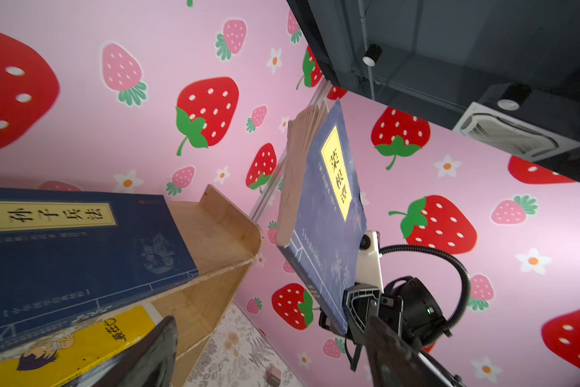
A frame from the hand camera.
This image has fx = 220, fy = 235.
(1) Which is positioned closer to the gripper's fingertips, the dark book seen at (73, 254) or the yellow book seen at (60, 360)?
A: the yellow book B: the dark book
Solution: B
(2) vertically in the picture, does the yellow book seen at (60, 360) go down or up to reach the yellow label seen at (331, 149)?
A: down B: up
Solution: B
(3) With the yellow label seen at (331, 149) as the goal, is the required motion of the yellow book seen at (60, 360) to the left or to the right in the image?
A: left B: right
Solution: B
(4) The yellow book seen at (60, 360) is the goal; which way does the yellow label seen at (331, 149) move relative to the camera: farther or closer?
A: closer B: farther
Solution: B
